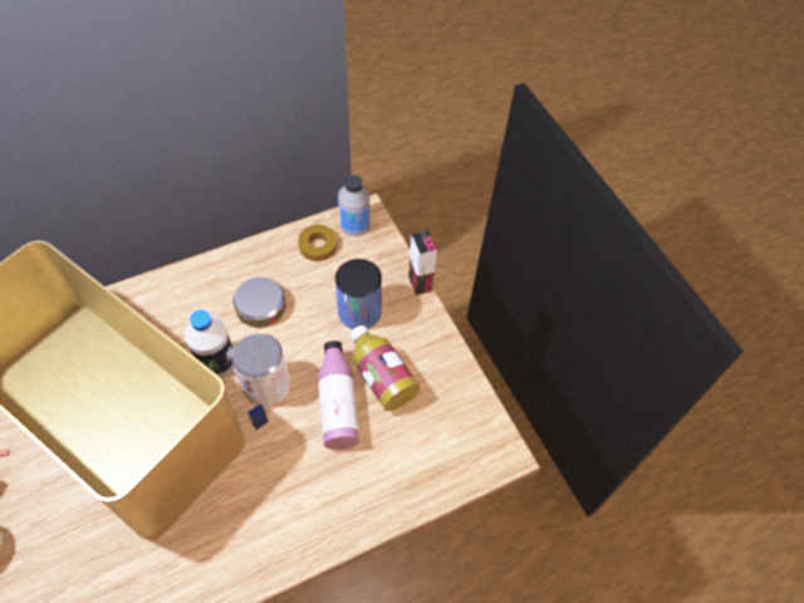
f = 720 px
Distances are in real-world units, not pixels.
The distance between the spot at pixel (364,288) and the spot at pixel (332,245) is 7.3 inches.
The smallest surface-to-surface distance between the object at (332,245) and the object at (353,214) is 0.8 inches.
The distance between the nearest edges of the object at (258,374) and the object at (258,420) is 0.6 inches.
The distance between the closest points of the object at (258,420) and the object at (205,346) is 3.8 inches.
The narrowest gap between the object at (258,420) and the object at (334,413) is 3.2 inches.
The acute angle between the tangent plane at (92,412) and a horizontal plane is 0 degrees.
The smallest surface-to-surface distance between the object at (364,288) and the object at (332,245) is 3.4 inches.
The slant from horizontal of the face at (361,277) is 0 degrees.
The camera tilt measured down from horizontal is 58 degrees.
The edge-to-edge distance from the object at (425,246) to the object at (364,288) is 2.5 inches.
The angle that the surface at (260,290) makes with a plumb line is 90 degrees.
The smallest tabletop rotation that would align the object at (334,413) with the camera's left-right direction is 83 degrees.
